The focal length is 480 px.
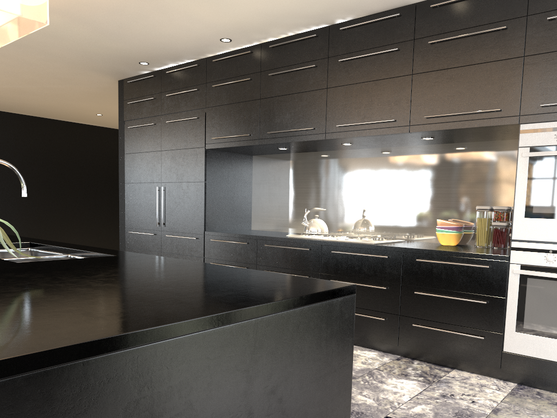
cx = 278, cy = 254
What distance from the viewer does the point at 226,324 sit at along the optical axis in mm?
1094

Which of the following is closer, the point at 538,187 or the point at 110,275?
the point at 110,275

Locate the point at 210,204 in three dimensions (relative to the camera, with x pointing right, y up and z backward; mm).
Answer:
(-689, 509, -4882)

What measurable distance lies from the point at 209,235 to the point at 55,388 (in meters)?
4.04

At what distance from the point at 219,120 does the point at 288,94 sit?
33.4 inches

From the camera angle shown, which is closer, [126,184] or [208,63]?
[208,63]

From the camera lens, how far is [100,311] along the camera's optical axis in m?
1.06

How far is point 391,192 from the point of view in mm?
4262

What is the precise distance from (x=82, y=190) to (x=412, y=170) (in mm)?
6942

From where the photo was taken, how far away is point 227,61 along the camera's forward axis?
4494 mm

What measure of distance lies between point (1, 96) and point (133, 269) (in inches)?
256

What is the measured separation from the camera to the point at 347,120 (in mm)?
3713

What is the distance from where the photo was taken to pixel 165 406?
0.98 meters

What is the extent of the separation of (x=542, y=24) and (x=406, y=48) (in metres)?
0.86

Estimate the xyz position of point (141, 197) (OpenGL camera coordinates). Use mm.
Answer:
(-1567, 655, -5502)

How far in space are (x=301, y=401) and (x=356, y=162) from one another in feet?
11.3

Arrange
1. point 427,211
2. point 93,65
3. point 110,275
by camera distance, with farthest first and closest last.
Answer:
point 93,65
point 427,211
point 110,275

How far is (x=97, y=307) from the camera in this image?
1.10 metres

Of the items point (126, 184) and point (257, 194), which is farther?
point (126, 184)

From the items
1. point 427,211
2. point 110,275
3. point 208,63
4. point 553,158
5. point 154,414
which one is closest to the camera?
point 154,414

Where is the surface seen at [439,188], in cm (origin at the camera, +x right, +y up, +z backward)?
(134, 55, -398)

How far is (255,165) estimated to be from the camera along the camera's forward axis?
5.28 meters

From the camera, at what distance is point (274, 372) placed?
4.09 feet
